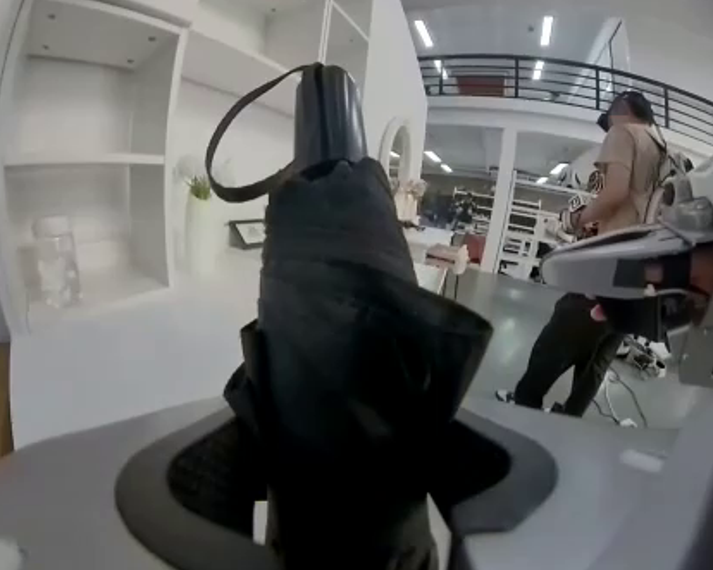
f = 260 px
The depth of the spot at (x=190, y=379) is 0.236 m.
Of the spot at (x=503, y=147) and the spot at (x=298, y=410), the lower depth value goes to the spot at (x=298, y=410).
The distance of the spot at (x=503, y=147) from the spot at (x=204, y=229) is about 4.515 m.
Given the spot at (x=526, y=83) and the spot at (x=202, y=247), the farther one from the lens is the spot at (x=526, y=83).
Relative to the camera, the spot at (x=204, y=229) sits at a depth of 0.505 m.
The scene depth at the spot at (x=412, y=114) is 1.974 m.
